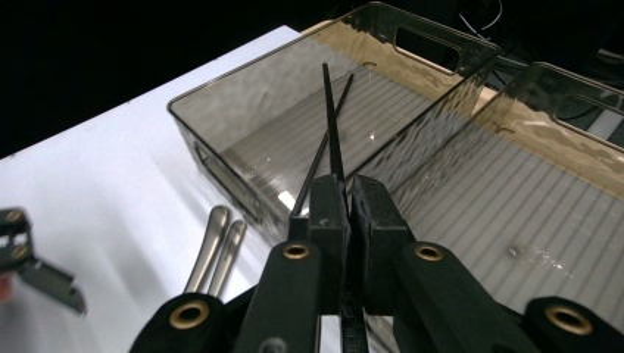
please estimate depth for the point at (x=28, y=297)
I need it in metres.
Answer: Its depth is about 0.243 m.
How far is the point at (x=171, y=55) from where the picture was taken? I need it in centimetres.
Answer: 64.5 cm, roughly.
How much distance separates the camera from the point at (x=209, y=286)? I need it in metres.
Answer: 0.241 m or so.
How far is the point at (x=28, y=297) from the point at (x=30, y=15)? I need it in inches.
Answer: ~17.6 in
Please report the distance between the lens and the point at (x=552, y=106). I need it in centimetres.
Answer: 28.4 cm from the camera.
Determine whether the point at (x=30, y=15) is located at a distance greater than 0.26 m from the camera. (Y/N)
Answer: Y
